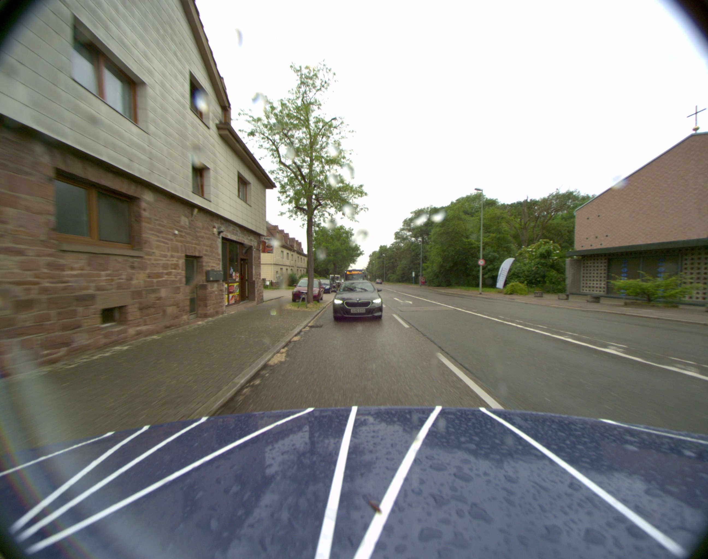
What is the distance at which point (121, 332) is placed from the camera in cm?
518

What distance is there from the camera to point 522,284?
22839 millimetres

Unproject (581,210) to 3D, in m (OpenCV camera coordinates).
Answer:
(24.33, -7.73, 26.70)

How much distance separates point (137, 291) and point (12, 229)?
2.34 m

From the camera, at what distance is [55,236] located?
14.0 feet

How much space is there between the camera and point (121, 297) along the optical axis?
522 centimetres

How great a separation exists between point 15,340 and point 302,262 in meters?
52.0

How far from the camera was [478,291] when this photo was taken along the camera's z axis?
95.8 ft

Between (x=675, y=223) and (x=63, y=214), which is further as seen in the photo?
(x=675, y=223)

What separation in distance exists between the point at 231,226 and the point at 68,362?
7.06 m

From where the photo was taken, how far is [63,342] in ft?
13.4

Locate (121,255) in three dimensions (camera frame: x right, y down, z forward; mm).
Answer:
(-5137, -598, 5471)

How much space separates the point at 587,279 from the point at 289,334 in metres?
27.4

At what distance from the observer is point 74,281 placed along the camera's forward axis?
4328mm

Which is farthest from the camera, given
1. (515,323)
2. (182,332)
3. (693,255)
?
(693,255)

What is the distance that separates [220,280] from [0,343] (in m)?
5.83

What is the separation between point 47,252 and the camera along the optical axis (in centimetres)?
393

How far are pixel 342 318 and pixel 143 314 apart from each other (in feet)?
17.8

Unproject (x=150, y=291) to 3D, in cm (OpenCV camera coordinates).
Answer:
(-497, 24, 603)

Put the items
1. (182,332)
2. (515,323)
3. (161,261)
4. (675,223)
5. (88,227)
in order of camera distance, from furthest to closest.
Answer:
(675,223) → (515,323) → (182,332) → (161,261) → (88,227)

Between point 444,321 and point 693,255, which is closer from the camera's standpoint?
point 444,321

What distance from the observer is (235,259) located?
1317 centimetres

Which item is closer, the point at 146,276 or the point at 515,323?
the point at 146,276
